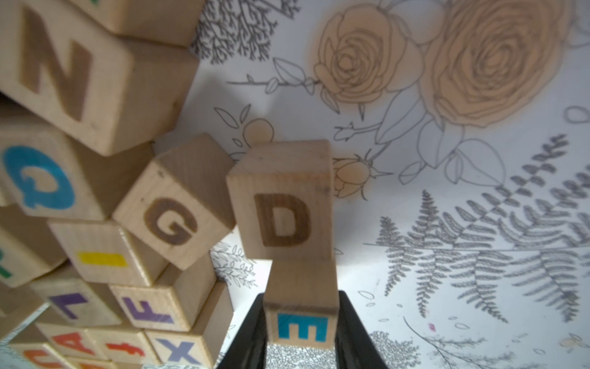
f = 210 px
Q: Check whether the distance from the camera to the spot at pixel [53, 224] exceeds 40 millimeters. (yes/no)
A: yes
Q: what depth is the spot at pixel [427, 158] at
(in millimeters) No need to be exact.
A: 78 millimeters
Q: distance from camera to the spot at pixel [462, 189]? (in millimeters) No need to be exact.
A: 82 millimeters
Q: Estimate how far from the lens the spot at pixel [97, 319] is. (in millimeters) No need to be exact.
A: 95 millimeters
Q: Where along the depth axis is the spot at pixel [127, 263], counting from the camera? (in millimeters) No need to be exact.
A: 76 millimeters
